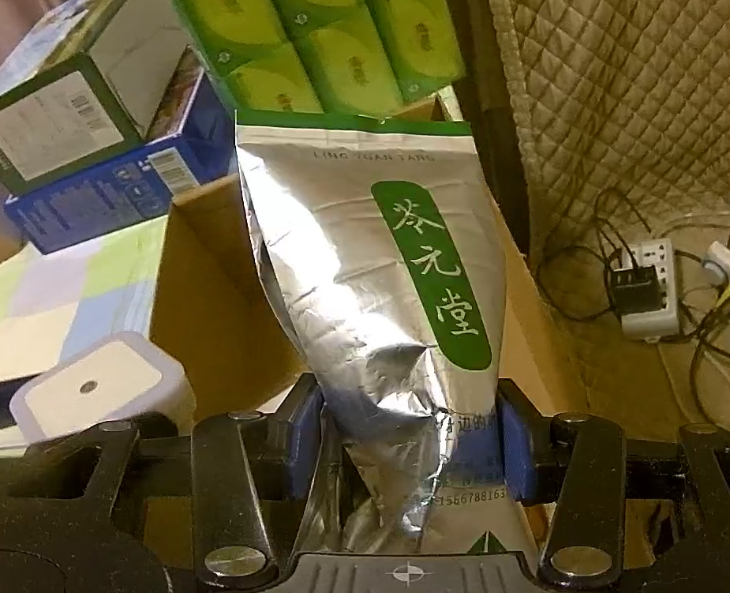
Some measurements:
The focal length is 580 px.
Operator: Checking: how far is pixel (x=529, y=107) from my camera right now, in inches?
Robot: That's 25.7 inches.
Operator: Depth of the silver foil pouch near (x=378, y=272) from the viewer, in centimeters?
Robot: Maybe 12.8 centimeters.
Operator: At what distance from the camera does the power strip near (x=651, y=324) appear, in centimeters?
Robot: 67.4 centimeters.
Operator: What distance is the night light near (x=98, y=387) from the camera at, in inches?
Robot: Depth: 7.8 inches.
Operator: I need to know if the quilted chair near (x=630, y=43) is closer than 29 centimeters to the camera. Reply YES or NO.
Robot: NO
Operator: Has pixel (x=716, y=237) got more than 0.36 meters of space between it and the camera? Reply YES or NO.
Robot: YES
